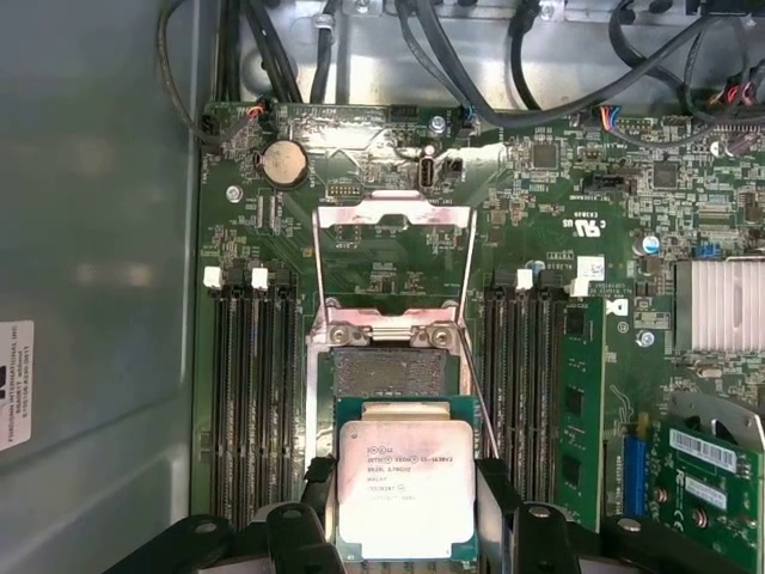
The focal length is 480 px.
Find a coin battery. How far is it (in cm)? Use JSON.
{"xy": [285, 163], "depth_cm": 21.6}
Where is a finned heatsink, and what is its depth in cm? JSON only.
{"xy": [720, 305], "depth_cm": 21.4}
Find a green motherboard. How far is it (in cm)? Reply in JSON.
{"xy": [360, 144], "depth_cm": 22.3}
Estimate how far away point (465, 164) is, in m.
0.224
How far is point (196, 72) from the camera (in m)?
0.217
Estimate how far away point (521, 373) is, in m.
0.219
